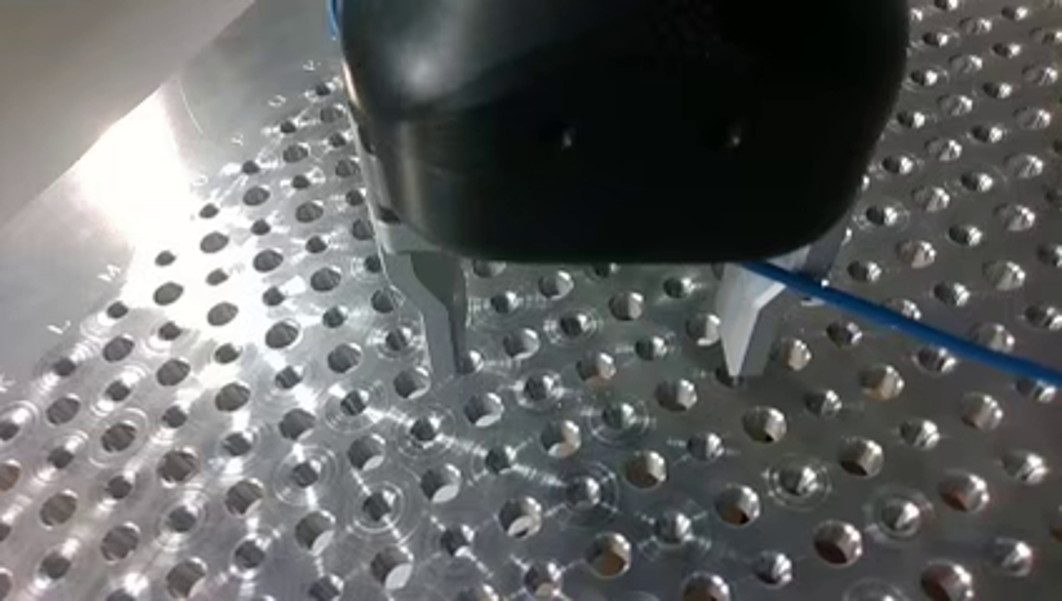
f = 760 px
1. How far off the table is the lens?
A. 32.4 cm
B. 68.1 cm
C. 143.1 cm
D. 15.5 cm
D.
